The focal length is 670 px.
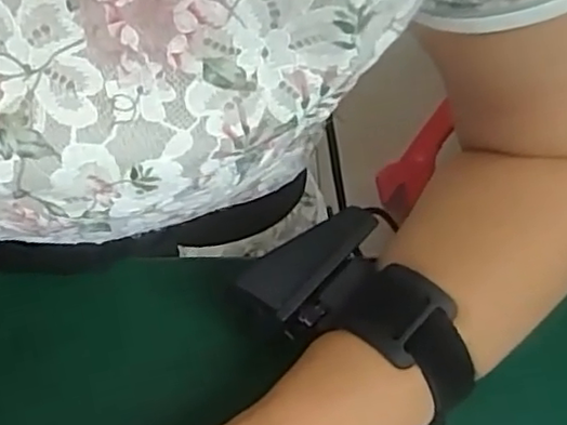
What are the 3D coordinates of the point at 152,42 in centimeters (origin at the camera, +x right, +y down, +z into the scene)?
(-3.3, -4.2, 17.3)

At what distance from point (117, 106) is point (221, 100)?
1.06 inches

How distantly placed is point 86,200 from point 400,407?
13.6cm

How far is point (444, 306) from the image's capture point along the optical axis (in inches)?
10.03

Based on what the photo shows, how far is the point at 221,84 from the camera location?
0.586 ft

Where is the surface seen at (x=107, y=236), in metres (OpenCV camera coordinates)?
(-0.061, 0.009, 0.231)

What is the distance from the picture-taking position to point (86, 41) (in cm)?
17.3

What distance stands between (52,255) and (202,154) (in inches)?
6.26

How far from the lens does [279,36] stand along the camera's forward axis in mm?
175

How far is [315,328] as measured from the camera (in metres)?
0.274

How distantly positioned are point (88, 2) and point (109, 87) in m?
0.020

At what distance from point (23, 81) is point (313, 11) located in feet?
0.246

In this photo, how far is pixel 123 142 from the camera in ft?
0.580

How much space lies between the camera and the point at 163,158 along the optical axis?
0.593ft

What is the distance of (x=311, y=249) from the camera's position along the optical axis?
0.937 feet

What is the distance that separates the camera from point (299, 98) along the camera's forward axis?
18.2 cm

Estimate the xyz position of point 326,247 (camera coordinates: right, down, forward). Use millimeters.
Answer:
(17, 15, 285)
